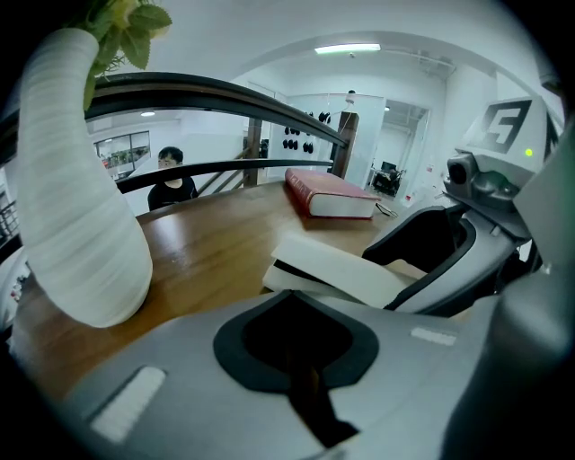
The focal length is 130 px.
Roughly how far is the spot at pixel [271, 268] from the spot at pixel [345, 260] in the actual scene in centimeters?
around 7.2 centimetres
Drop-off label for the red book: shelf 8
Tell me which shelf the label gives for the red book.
Shelf 8
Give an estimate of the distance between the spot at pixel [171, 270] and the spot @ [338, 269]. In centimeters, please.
around 17.0 centimetres
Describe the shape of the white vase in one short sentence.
It is tall and rounded, with a wide lower body that narrows towards the top.
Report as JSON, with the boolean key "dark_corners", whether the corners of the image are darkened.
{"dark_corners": true}
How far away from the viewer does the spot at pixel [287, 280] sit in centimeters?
around 12.2 centimetres
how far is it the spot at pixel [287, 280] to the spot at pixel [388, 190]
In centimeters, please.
around 609.8 centimetres
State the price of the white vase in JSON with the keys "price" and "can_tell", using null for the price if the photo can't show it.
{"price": null, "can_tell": false}
